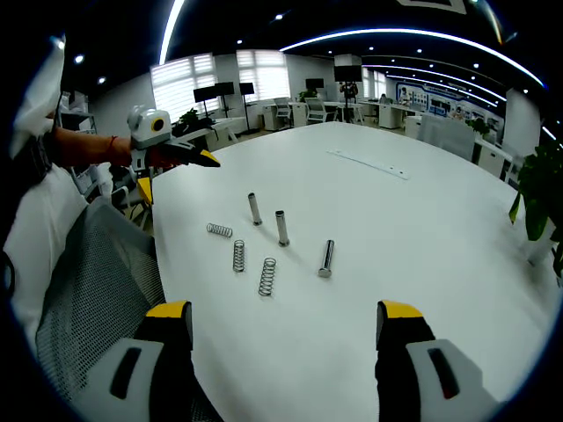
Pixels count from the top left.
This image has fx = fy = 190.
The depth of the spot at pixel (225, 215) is 14.2 inches.
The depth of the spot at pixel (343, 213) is 13.0 inches.
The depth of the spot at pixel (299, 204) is 14.5 inches.
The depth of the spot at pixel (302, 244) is 11.0 inches.
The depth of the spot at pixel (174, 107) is 126.1 inches.
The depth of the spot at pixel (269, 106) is 161.6 inches.
